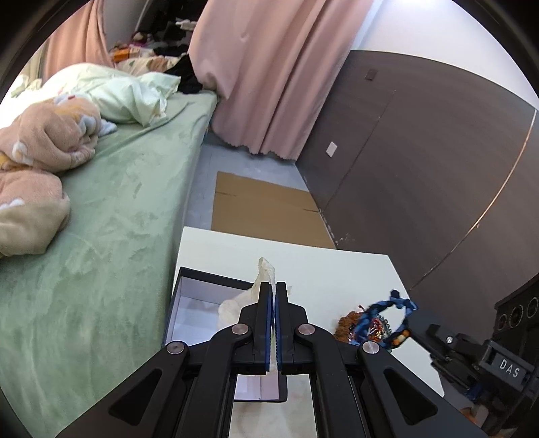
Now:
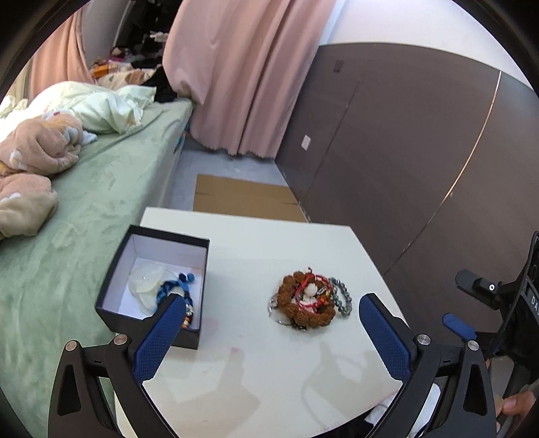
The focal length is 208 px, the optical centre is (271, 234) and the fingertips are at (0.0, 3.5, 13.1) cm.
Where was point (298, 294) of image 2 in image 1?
[354, 336]
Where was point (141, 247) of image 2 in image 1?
[189, 288]
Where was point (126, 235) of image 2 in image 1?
[175, 277]
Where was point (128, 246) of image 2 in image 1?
[176, 292]
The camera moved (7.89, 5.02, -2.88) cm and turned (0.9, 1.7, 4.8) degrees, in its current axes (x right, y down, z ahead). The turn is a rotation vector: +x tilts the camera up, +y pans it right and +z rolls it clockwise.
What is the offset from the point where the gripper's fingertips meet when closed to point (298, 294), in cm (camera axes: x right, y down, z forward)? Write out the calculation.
In image 1: (354, 336)
Lens distortion: too large to triangulate
Depth ≈ 26.8 cm
Right of the camera ≈ 3.7 cm
Down from the camera ≈ 8.0 cm
Offset = (right, down, depth) - fingertips = (3.7, 8.0, 26.8) - (0.0, 3.5, 13.1) = (3.7, 4.5, 13.7) cm
Between the fingers? no
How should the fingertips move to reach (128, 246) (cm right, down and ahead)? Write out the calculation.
In image 1: (176, 292)
Lens distortion: noticeable, but triangulation still works here
With the camera's turn undone = (176, 292) rotated by (-0.9, -1.7, -4.8) degrees = (173, 305)
Parallax in y = 305 - 246 = 59 px
Pixels from centre = 305 - 234 = 71 px
Depth = (focal length * move down - pixels from centre * move ahead) / parallax = (208 * 5.02 - 71 * (-2.88)) / 59 = (1044.16 - (-204.48)) / 59 = 1248.64 / 59 = 21.2 cm
Right of the camera ≈ -17.7 cm
Down from the camera ≈ 1.5 cm
Offset = (right, down, depth) - fingertips = (-17.7, 1.5, 21.2) - (0.0, 3.5, 13.1) = (-17.7, -2.0, 8.1) cm
Between the fingers? no
